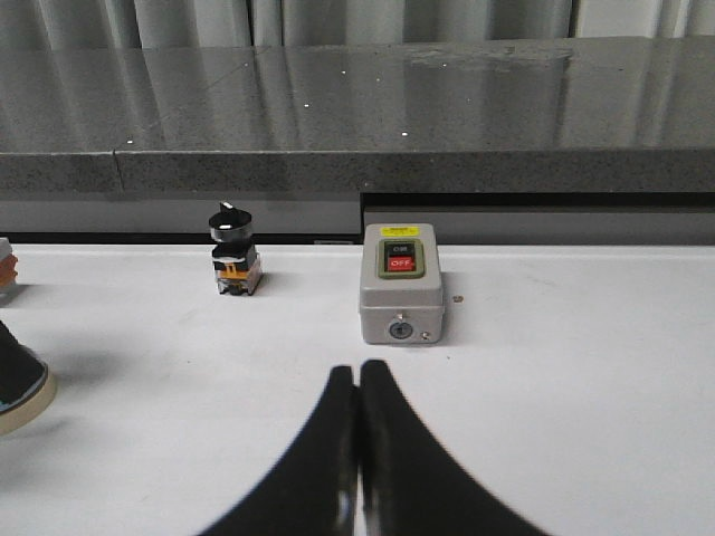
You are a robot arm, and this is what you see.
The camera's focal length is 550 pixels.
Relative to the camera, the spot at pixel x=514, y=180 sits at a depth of 47 centimetres.
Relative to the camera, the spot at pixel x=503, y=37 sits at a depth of 104 centimetres.
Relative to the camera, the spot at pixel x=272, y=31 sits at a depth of 103 centimetres.
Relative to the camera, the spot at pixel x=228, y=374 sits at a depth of 38 centimetres.
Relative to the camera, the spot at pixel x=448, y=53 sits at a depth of 88 centimetres.
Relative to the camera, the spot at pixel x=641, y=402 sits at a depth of 34 centimetres.
